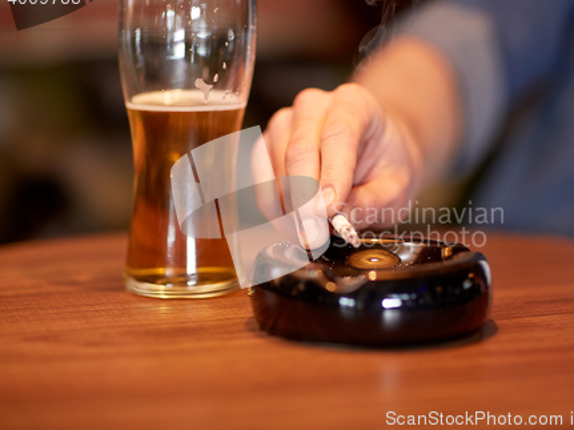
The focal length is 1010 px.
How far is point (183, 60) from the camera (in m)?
0.513
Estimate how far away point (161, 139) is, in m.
0.519
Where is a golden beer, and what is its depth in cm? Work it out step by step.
Position in the image: (155, 196)
Endpoints: (168, 297), (179, 92)
Span in pixels = √((179 − 168)² + (297 − 92)²) = 205 px
True span ≈ 10.6 cm
Distance from the camera = focal length × true span / span in pixels = 1010 × 10.6 / 205 = 52.2 cm
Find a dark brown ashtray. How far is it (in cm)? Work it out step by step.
Position in the image: (374, 293)
Endpoints: (252, 296), (489, 290)
Span in pixels = √((489 − 252)² + (296 − 290)²) = 237 px
True span ≈ 10.4 cm
Distance from the camera = focal length × true span / span in pixels = 1010 × 10.4 / 237 = 44.3 cm
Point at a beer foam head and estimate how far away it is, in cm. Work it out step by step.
Position in the image: (185, 100)
Endpoints: (125, 103), (243, 101)
Span in pixels = √((243 − 125)² + (103 − 101)²) = 118 px
True span ≈ 6.0 cm
Distance from the camera = focal length × true span / span in pixels = 1010 × 6.0 / 118 = 51.4 cm
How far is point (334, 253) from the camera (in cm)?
49.2
